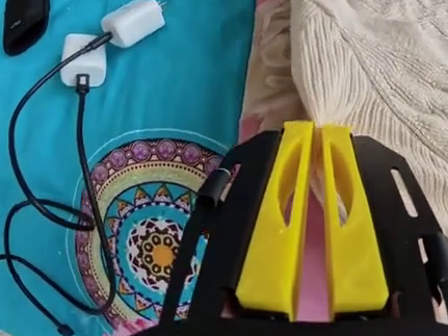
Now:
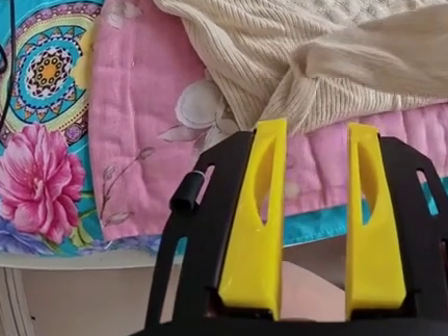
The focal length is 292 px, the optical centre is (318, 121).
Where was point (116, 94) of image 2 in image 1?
hidden
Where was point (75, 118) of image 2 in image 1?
hidden
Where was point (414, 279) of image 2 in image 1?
on the gripper
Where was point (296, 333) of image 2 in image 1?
on the gripper
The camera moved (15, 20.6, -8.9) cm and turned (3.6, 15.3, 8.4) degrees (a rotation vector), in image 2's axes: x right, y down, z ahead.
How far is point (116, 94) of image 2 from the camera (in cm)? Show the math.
Match in image 1: hidden, so can't triangulate
Depth by eye ≈ 25.5 cm
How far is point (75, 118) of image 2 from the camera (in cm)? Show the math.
Match in image 1: hidden, so can't triangulate
Depth by eye ≈ 24.4 cm
